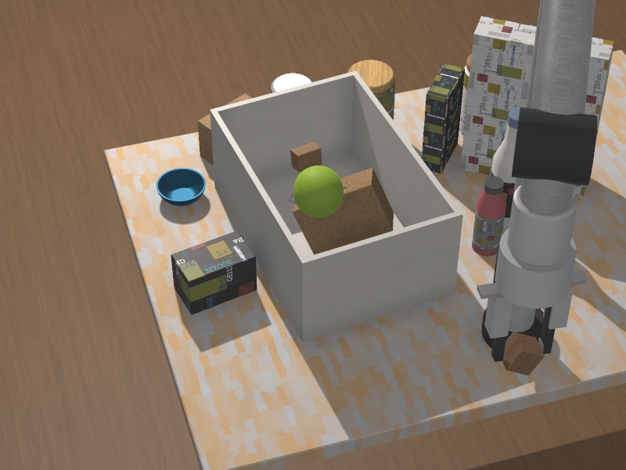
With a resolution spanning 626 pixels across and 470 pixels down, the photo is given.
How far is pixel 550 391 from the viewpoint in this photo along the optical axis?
206.3 centimetres

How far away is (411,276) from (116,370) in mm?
991

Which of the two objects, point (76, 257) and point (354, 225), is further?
point (76, 257)

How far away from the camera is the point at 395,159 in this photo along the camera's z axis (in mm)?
2253

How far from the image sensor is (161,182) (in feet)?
7.72

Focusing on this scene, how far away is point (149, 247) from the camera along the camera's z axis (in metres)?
2.27

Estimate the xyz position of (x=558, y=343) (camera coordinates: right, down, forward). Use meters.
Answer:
(0.373, 0.165, 2.127)

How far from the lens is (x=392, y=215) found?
223.5cm

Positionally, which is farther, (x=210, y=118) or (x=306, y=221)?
(x=210, y=118)

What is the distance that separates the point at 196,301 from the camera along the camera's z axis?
2.15 m

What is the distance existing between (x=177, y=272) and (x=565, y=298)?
0.74 metres

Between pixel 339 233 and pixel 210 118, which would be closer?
pixel 339 233

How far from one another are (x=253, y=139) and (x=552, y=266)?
0.90 metres

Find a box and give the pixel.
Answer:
(351, 215)

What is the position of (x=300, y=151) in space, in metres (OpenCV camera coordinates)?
(-0.019, -0.132, 2.221)

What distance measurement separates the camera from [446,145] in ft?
7.80

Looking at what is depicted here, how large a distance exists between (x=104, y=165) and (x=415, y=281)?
4.675 feet

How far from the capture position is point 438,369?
2.09 meters
